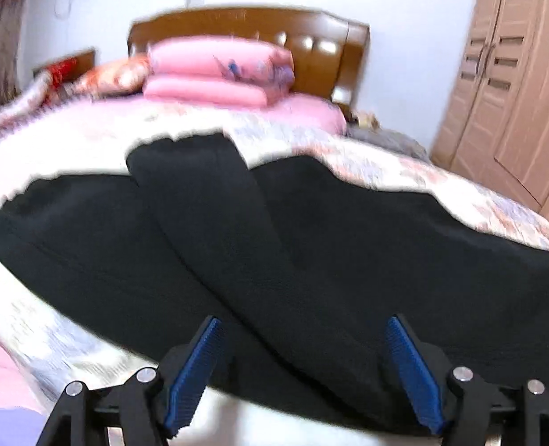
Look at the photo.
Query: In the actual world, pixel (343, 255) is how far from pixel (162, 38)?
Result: 2.145 meters
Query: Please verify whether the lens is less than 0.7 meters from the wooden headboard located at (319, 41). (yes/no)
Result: No
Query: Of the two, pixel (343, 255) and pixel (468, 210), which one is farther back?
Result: Pixel (468, 210)
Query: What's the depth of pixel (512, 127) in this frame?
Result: 0.686 meters
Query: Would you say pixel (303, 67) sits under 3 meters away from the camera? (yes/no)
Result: Yes
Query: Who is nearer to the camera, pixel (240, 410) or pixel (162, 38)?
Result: Pixel (240, 410)
